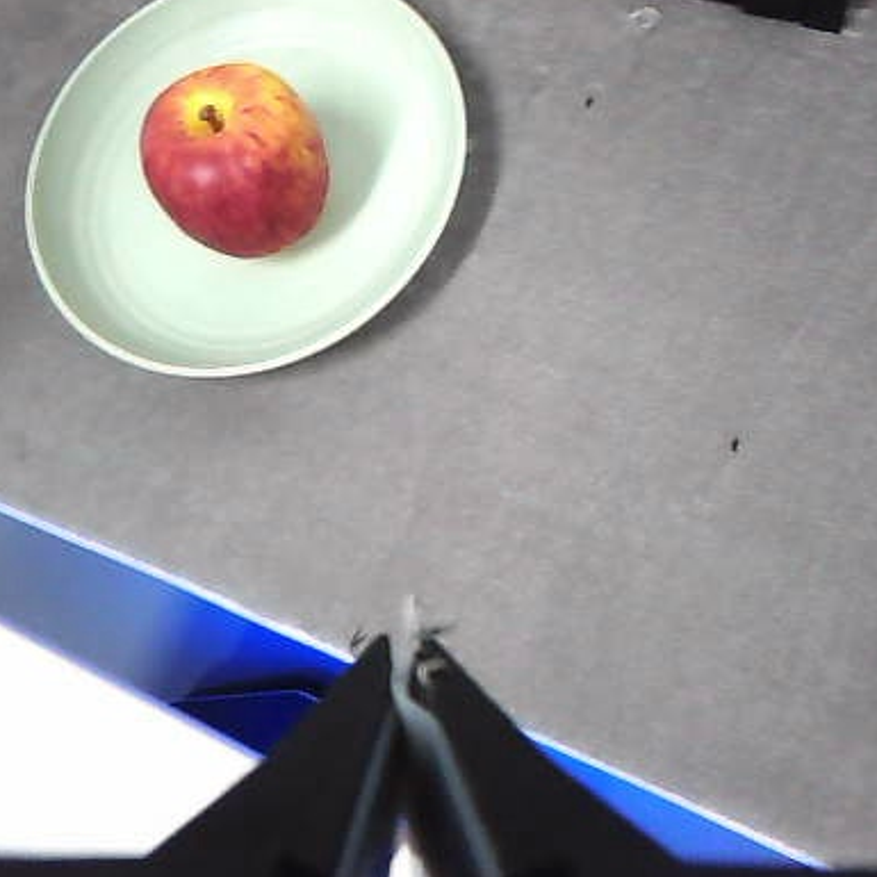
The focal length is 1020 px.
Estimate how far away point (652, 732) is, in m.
0.367
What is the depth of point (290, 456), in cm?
42.8
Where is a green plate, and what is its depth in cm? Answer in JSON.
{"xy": [169, 306], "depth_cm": 45.4}
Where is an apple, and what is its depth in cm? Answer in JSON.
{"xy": [235, 160], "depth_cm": 39.3}
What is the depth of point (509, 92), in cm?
45.5
